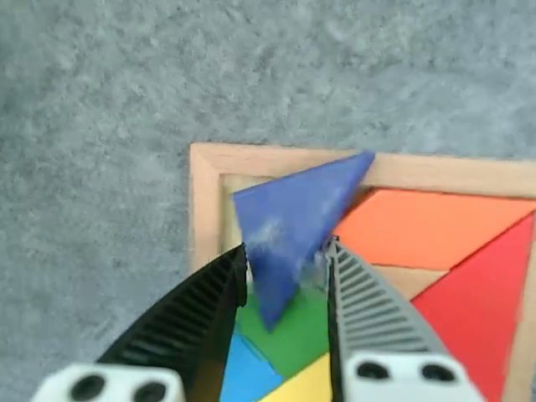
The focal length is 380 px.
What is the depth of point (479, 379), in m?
0.131
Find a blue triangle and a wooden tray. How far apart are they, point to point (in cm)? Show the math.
Blue triangle: pixel (289, 213), depth ≈ 12.1 cm
Wooden tray: pixel (203, 202), depth ≈ 12.9 cm
Offset in the image plane ≈ 2.9 cm
Depth offset = 12.9 - 12.1 = 0.8 cm
Total distance = √(offset in the image plane² + depth offset²) = √(2.9² + 0.8²) = 3.0 cm
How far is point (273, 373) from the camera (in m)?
0.140
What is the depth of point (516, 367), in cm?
13.0
